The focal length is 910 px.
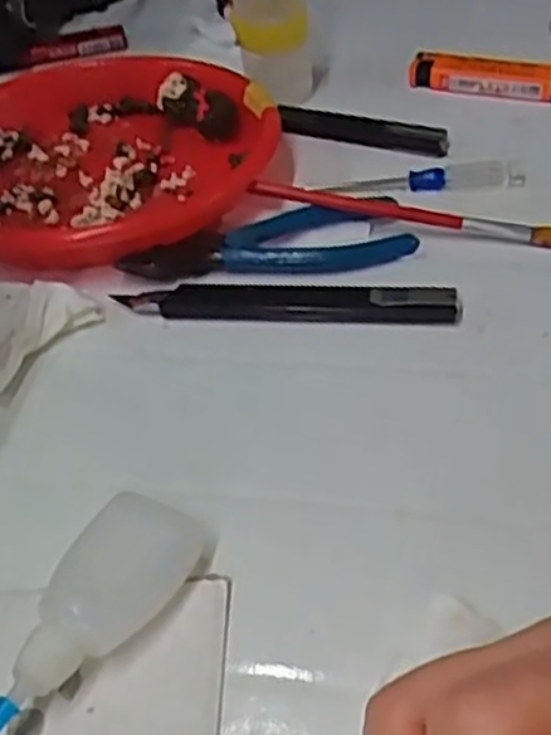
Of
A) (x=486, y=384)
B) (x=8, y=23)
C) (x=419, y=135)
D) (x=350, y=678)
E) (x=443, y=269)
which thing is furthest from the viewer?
(x=8, y=23)

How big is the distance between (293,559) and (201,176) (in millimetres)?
222

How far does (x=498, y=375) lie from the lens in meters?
0.343

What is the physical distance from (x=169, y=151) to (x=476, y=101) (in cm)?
16.4

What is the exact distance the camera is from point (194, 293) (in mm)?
384

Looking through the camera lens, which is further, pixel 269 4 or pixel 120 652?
pixel 269 4

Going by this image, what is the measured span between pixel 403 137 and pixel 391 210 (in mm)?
69

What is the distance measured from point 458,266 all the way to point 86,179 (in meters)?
0.191

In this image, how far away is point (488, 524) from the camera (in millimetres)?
296

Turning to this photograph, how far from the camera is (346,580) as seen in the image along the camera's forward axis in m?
0.286

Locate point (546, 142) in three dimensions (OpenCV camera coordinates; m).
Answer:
(0.136, -0.112, 0.459)

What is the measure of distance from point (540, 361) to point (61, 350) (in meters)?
0.192

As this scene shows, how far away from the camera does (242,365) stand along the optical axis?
36.3 centimetres

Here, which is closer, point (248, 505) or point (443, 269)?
point (248, 505)

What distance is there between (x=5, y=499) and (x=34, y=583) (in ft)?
0.128

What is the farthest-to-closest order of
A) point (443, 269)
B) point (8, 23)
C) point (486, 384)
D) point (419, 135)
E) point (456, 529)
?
point (8, 23)
point (419, 135)
point (443, 269)
point (486, 384)
point (456, 529)

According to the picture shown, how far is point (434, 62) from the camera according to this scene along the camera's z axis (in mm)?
497

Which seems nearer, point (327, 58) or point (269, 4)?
point (269, 4)

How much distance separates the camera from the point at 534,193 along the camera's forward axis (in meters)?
0.431

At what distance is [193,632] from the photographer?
0.918 feet

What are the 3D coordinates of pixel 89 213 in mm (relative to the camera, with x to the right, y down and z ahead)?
(-85, -71, 430)

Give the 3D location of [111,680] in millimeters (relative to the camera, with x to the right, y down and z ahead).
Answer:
(-49, 93, 270)

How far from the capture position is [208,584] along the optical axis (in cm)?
29.1
